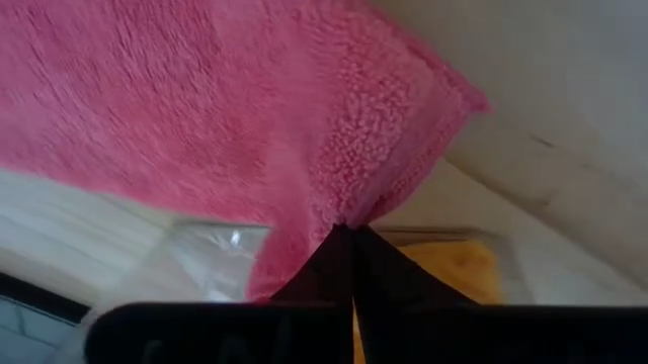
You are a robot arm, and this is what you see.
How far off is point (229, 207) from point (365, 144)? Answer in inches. 3.9 in
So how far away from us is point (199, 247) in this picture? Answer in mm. 228 mm
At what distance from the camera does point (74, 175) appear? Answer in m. 0.199 m
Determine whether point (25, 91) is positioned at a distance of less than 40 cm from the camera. yes
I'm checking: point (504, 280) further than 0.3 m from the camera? no
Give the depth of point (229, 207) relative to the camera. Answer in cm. 19.0 cm
